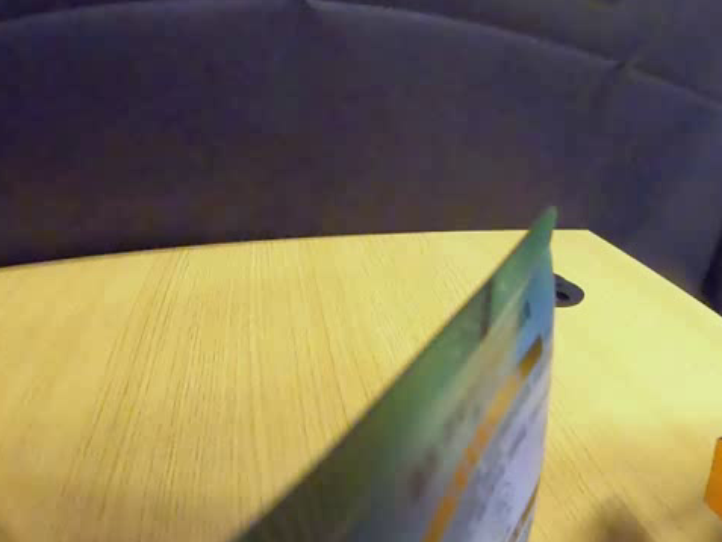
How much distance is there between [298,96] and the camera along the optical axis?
1.149 feet

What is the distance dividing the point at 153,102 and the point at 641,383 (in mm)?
405

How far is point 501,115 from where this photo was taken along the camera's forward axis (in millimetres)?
391

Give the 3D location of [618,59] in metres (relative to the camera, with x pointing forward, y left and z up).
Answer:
(0.372, -0.232, 0.236)

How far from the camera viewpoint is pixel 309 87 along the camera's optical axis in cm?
34.7

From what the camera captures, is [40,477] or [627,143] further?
[627,143]

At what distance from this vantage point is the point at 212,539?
0.16 meters

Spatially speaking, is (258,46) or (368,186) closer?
(258,46)

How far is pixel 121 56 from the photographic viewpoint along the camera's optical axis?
0.971 ft

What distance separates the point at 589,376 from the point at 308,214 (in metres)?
0.27

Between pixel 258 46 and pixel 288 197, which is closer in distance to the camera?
pixel 258 46

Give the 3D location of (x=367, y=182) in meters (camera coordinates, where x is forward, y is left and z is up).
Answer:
(0.411, -0.004, 0.087)

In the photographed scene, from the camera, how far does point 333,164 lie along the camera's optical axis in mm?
394

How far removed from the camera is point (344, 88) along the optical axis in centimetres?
35.3

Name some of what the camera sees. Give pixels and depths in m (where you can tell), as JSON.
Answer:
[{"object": "desk", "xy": [177, 376], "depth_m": 0.259}, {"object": "green tube", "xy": [420, 510]}]

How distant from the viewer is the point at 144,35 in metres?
0.29

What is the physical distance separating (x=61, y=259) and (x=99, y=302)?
0.10 meters

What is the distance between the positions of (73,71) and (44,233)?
165 millimetres
